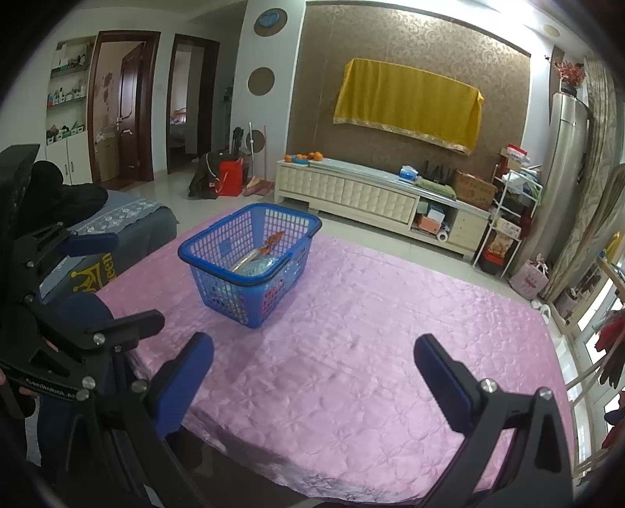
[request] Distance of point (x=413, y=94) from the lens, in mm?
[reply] The camera is 1407 millimeters from point (x=413, y=94).
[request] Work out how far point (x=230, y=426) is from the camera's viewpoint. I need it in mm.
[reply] It's 224 millimeters away.
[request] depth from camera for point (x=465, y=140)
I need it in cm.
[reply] It's roughly 141.0 centimeters from the lens.
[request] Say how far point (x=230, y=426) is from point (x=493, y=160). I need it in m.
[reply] ~2.185 meters
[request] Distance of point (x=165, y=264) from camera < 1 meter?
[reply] Yes.
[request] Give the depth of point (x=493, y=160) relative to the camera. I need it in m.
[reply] About 1.399 meters from the camera.
